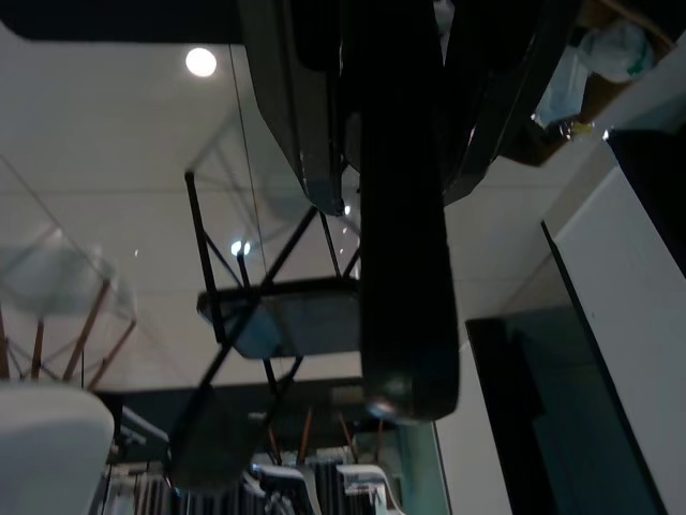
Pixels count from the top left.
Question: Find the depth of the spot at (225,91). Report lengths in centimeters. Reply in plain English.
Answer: From the viewpoint of this photo, the spot at (225,91) is 83.9 centimeters away.

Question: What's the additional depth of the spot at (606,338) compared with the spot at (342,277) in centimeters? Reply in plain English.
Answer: With the spot at (342,277) set to zero depth, the spot at (606,338) sits at 18.1 centimeters.

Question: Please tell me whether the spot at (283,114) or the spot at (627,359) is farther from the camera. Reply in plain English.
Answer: Measured from the camera, the farther of the spot at (283,114) and the spot at (627,359) is the spot at (627,359).

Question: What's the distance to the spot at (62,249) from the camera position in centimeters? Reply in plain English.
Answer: The range from the camera to the spot at (62,249) is 123.1 centimeters.

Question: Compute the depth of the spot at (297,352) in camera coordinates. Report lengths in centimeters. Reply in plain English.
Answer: The spot at (297,352) sits 109.2 centimeters from the camera.

